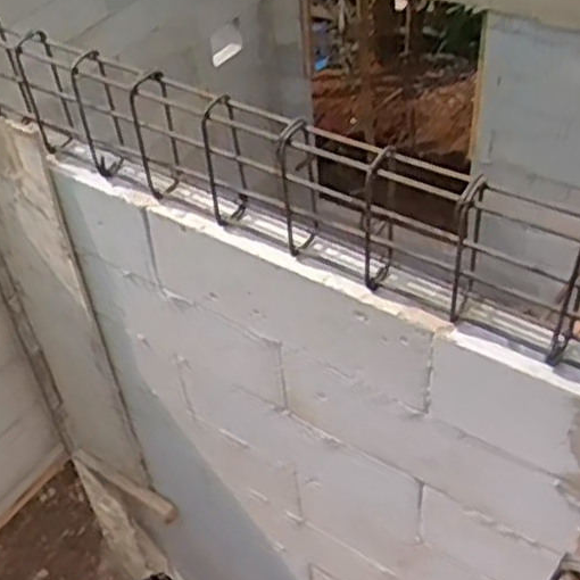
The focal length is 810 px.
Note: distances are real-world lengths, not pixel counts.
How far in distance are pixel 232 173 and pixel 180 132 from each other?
0.445 feet

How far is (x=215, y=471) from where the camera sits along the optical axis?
2180mm

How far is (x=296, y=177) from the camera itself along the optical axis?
1.387 m

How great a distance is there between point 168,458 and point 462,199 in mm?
1464

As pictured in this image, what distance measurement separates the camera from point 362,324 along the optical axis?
4.506 feet

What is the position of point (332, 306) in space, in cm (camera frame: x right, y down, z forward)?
(7.4, 2.8, 140.6)

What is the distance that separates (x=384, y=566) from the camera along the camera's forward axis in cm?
190.8

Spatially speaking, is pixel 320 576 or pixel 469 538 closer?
pixel 469 538

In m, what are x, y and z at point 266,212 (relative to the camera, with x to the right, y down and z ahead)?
(-0.042, -0.142, 1.478)

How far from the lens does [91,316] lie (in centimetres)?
207.5

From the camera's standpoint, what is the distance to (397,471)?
159.4 centimetres

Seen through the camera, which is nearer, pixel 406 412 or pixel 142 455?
pixel 406 412

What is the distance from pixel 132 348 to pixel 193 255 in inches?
20.40

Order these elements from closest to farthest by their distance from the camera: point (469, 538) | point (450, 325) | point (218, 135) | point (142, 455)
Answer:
point (450, 325), point (218, 135), point (469, 538), point (142, 455)

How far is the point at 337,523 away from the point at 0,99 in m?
1.245

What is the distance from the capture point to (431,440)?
4.751 feet

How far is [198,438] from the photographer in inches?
83.87

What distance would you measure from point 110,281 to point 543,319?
1.057m

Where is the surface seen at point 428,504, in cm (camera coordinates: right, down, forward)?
(27.2, 42.1, 160.5)

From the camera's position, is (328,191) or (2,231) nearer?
(328,191)

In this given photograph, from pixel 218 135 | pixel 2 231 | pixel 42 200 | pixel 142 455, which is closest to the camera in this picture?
pixel 218 135

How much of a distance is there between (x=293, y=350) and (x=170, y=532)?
4.345ft

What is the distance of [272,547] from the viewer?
88.10 inches
